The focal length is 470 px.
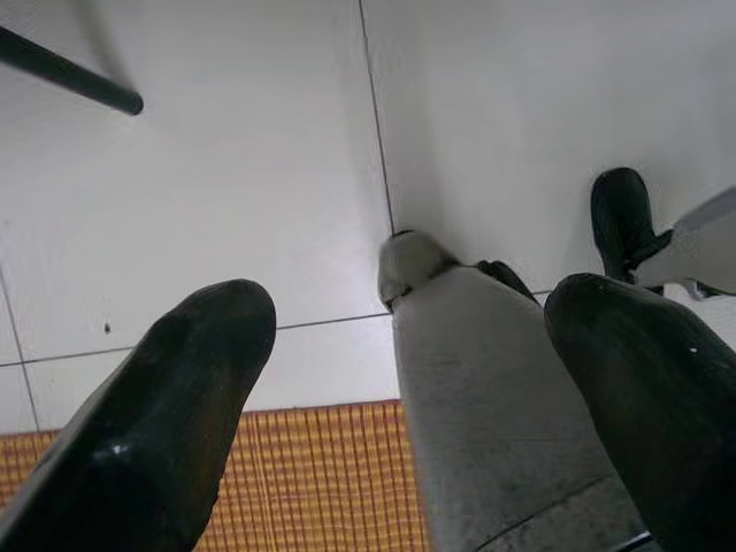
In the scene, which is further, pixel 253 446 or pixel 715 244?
pixel 253 446

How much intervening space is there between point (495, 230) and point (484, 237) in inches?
0.61

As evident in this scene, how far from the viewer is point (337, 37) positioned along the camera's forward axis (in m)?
0.56

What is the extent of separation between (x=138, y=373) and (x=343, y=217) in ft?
1.75

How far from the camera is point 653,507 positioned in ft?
0.23

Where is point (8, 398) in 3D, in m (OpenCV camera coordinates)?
(-0.510, 0.170, 0.644)

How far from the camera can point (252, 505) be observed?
67.9cm

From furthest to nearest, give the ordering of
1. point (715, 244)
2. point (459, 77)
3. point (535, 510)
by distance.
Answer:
1. point (459, 77)
2. point (715, 244)
3. point (535, 510)

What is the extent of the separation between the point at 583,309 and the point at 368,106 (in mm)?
531

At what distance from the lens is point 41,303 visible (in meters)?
0.63

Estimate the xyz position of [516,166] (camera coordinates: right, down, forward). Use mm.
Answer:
(179, -138, 577)

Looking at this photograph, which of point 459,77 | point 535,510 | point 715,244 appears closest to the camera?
point 535,510

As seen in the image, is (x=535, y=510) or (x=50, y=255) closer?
(x=535, y=510)

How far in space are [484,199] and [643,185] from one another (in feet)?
0.64

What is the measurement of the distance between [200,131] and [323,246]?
0.681 ft

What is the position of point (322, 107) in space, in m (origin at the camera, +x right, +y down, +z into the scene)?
(-0.063, -0.210, 0.573)

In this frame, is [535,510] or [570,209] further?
[570,209]

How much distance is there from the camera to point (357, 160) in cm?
58.0

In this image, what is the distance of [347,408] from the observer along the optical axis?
64.8 cm

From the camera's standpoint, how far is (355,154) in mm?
580

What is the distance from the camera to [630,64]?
1.828 ft

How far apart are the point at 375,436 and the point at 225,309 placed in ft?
2.02

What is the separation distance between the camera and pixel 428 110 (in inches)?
22.47
